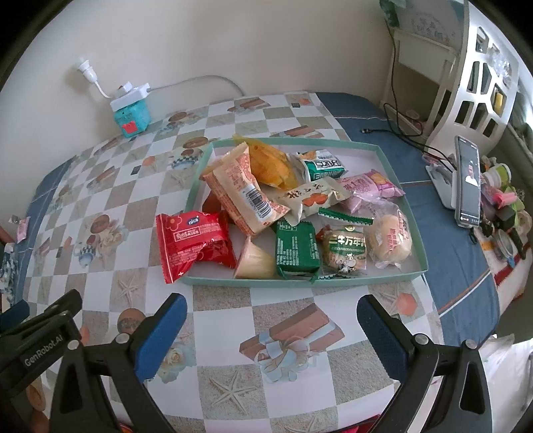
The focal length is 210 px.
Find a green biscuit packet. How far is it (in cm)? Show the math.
Position in the image: (296, 250)
Edge pixels: (275, 249), (317, 247)
Size in the image = sqrt((317 - 275)**2 + (249 - 247)**2) = 42 px
Physical size ~ 4.1 cm
Distance from the camera = focal length * physical size / size in the image = 210 * 4.1 / 42 = 20.5 cm
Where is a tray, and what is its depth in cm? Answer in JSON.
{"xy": [359, 158], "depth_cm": 31.8}
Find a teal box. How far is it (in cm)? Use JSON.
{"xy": [132, 119], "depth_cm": 37.2}
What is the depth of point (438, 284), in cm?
20.5
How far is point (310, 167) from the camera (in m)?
0.265
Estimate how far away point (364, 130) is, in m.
0.371
